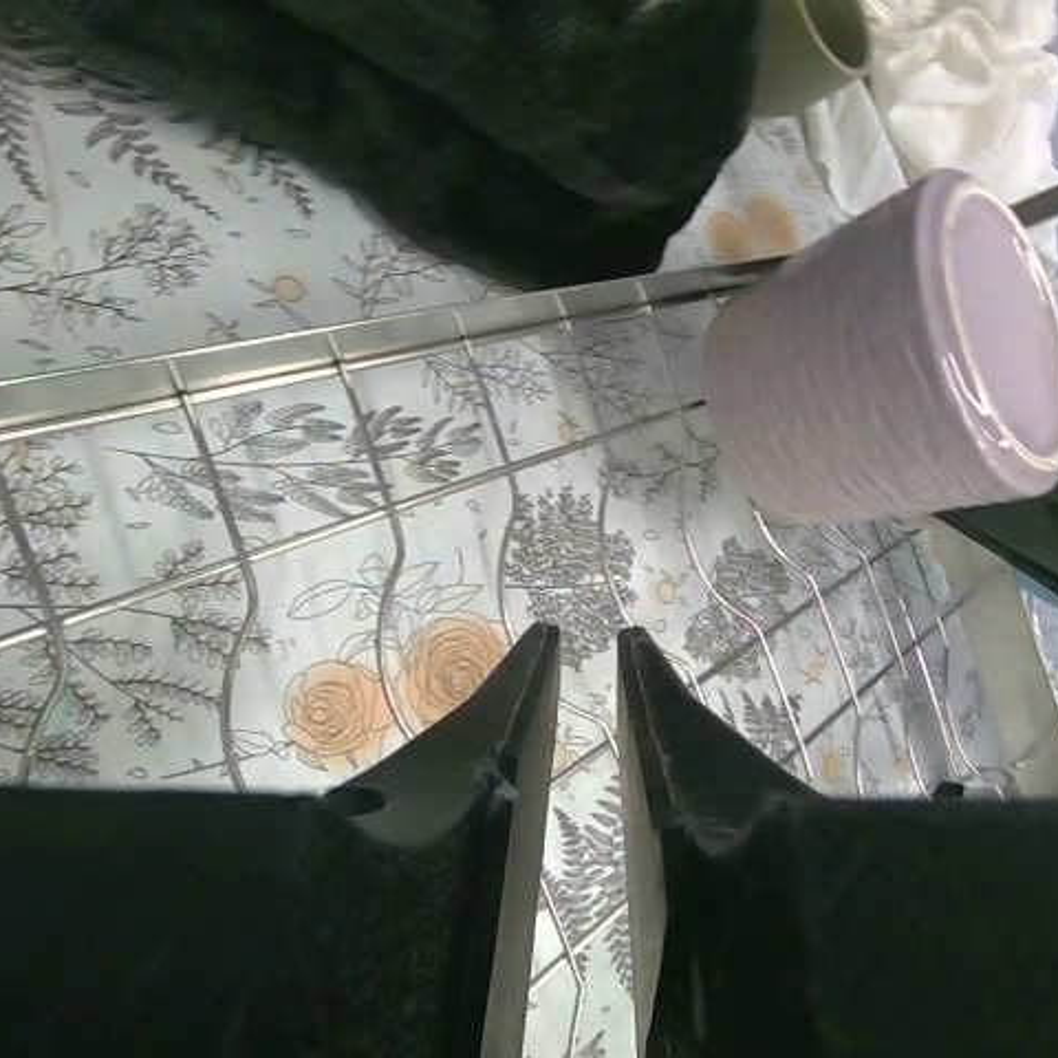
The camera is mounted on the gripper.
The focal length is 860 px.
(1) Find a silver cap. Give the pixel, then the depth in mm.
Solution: Not in the image.
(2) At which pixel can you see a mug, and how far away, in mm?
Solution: [891, 355], 232 millimetres
